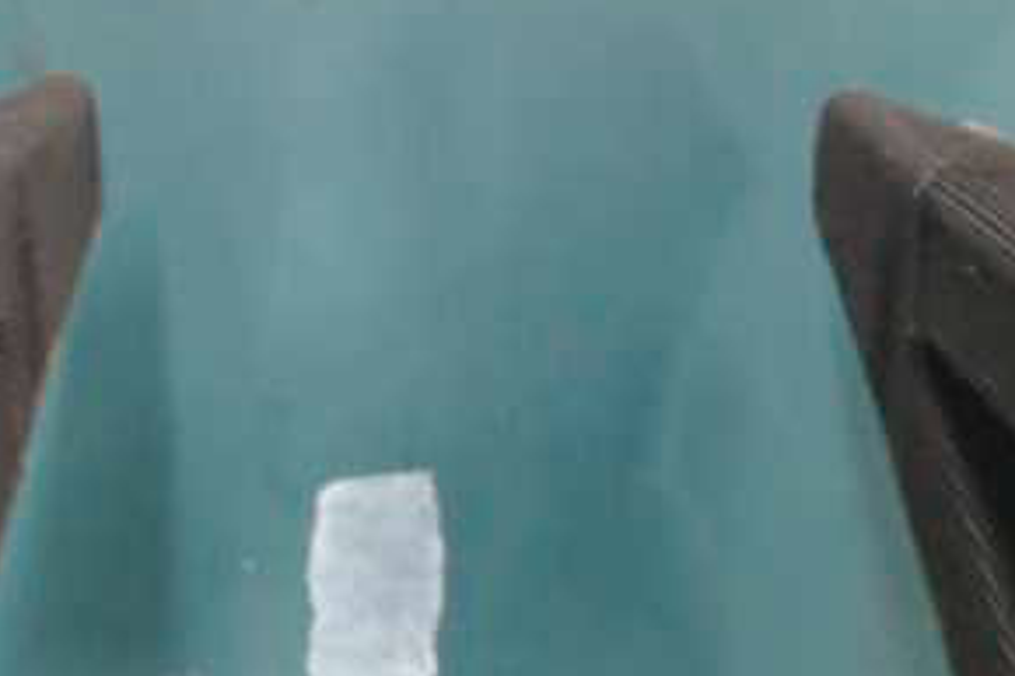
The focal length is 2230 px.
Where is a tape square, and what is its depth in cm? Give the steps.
Pixel: (376, 590)
Opposite edges: (306, 598), (446, 598)
Apparent size = 446 - 306 = 140 px
Physical size: about 1.1 cm
Distance from the camera = focal length * physical size / apparent size = 2230 * 1.1 / 140 = 17.5 cm
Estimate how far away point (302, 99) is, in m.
0.178
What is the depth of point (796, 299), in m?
0.178
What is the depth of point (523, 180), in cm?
17.8
